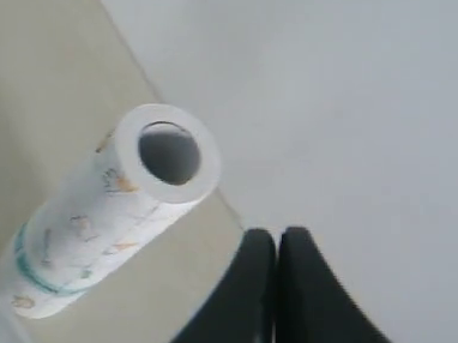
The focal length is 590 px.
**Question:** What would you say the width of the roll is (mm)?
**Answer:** 76 millimeters

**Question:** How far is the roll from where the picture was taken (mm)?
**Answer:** 472 millimeters

